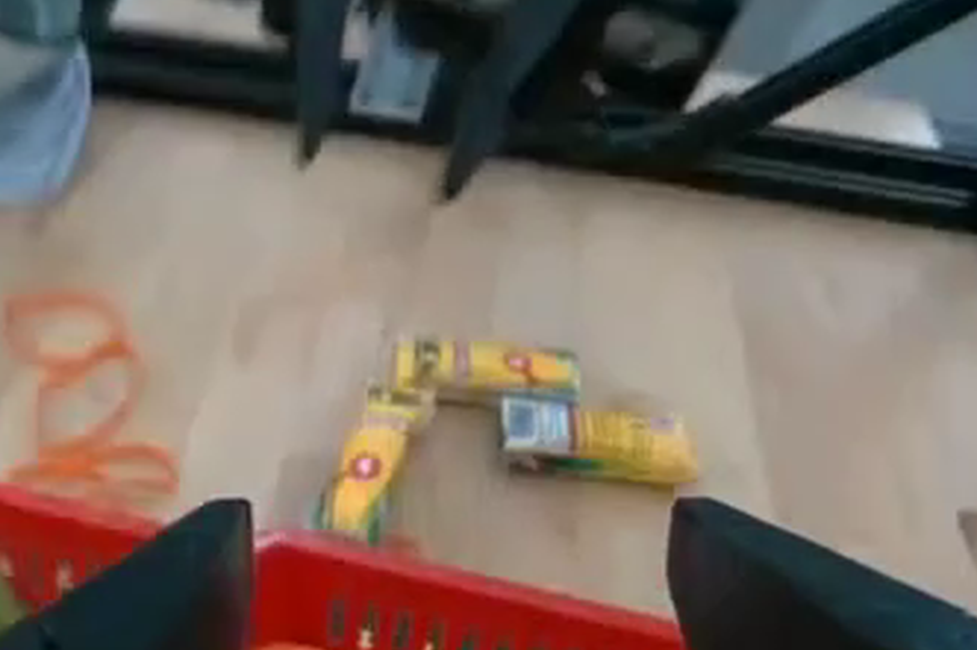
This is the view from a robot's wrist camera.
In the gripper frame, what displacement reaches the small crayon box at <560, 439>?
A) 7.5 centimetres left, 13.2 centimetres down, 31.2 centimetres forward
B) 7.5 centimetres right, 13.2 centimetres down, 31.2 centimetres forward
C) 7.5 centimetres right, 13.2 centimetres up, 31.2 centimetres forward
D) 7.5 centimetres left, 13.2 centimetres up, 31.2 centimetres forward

B

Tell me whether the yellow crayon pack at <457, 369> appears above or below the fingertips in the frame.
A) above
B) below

A

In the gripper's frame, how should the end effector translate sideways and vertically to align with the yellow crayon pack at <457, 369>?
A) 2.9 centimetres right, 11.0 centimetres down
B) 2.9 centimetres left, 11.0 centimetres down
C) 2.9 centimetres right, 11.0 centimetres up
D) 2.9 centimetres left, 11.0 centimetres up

A

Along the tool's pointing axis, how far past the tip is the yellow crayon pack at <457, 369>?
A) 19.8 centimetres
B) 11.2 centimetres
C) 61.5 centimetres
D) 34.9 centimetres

D

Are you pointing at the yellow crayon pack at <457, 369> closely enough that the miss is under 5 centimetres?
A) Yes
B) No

B

